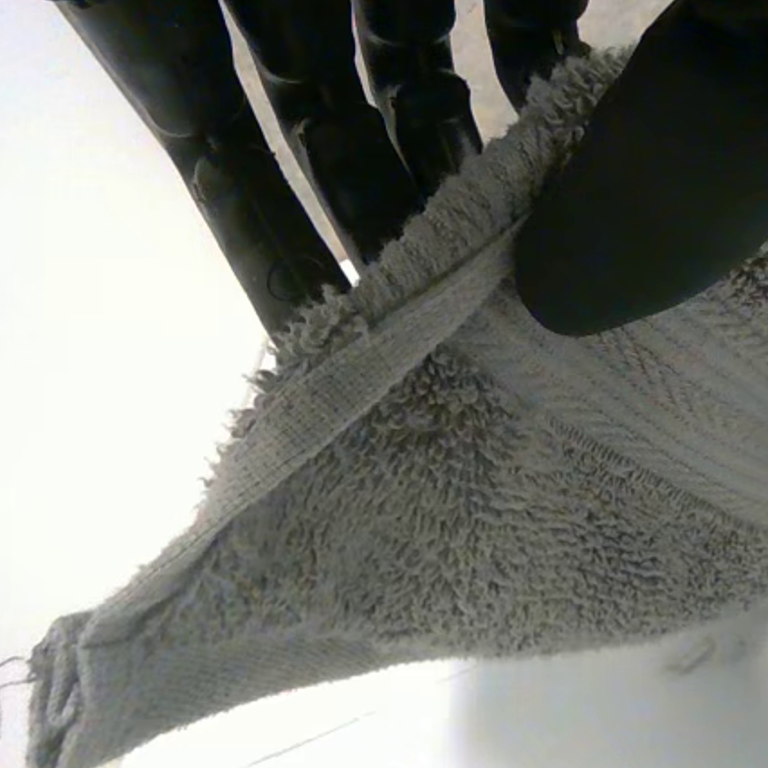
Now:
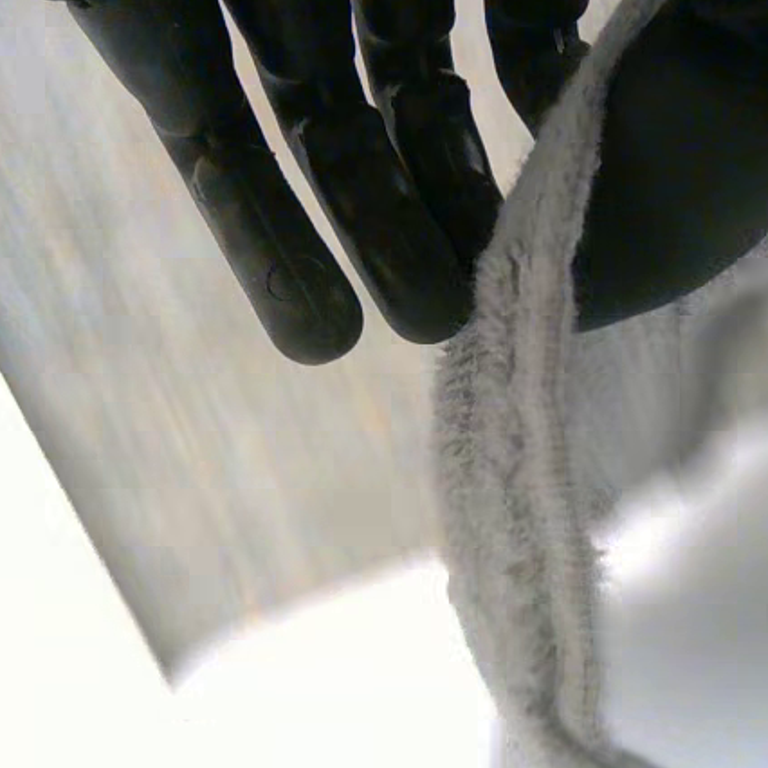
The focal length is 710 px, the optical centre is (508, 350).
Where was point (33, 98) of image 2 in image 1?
out of view
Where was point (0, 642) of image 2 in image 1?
[147, 254]
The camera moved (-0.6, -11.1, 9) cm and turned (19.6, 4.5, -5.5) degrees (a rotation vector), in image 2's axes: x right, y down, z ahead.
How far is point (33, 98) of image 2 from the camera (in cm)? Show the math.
Same point in image 1: out of view, so can't triangulate
Estimated depth ≈ 53.1 cm
